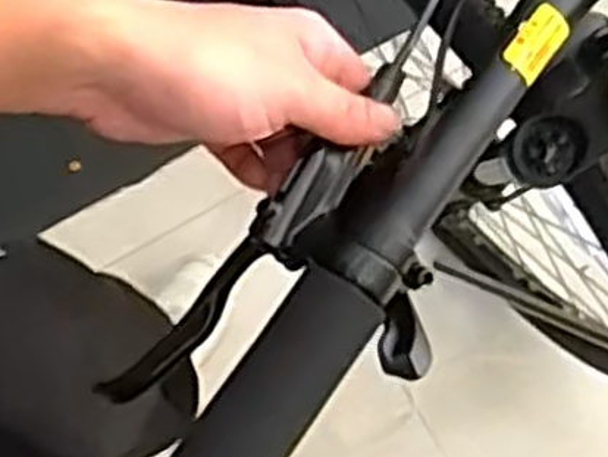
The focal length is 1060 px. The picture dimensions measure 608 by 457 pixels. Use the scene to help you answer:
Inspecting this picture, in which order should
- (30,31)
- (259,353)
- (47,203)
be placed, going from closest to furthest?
(30,31), (259,353), (47,203)

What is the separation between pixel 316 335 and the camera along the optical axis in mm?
400

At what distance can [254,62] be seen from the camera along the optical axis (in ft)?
1.278

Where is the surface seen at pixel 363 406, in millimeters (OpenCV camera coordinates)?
(77, 224, 1367)

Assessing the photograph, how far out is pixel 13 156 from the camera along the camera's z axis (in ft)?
4.960

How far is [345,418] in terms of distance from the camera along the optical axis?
1.370 meters

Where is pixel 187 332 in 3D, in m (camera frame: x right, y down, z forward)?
(-0.047, 0.042, 0.440)

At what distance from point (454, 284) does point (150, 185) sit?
437 millimetres

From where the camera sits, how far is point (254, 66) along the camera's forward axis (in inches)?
15.33

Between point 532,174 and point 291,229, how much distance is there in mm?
250

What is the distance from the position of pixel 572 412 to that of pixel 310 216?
3.307 ft

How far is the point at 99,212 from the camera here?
147.3 centimetres

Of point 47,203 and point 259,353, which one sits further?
point 47,203

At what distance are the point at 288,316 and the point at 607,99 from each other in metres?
0.289

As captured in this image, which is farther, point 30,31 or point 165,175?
point 165,175

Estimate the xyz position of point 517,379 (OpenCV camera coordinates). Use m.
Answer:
(0.275, 0.195, 1.364)

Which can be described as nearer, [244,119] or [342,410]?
[244,119]

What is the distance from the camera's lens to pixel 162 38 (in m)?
0.380

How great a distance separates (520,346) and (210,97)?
105.1 cm

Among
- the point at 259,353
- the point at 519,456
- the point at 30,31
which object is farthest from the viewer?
the point at 519,456

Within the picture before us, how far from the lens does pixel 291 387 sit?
1.308 ft

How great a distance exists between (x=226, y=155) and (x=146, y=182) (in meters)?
1.006

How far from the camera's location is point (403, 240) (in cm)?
40.2
